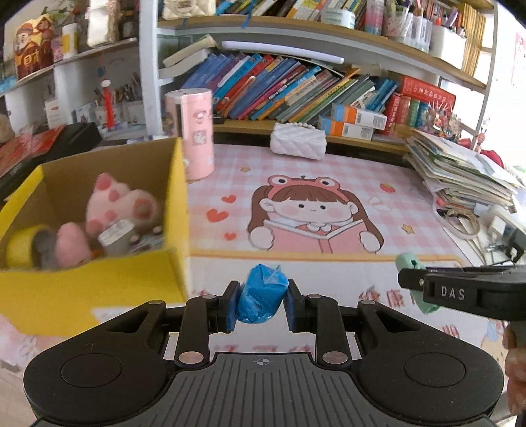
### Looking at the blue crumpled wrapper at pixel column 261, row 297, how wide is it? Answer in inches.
about 0.8 inches

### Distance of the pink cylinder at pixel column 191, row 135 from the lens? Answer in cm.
about 38.5 centimeters

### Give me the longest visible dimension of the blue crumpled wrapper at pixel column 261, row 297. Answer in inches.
about 1.2 inches

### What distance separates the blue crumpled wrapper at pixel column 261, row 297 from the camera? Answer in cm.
about 11.8 centimeters

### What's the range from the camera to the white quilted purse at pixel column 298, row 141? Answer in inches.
about 20.1 inches

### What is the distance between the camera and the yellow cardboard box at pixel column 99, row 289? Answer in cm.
about 15.2 centimeters

